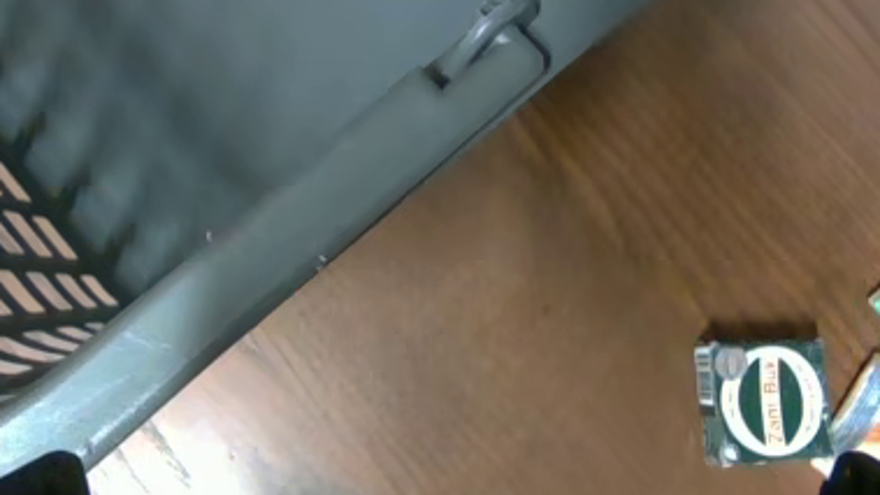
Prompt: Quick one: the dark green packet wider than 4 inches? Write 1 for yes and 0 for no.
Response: 0

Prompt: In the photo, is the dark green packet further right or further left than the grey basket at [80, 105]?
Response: right

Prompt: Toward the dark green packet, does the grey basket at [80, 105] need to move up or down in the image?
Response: down

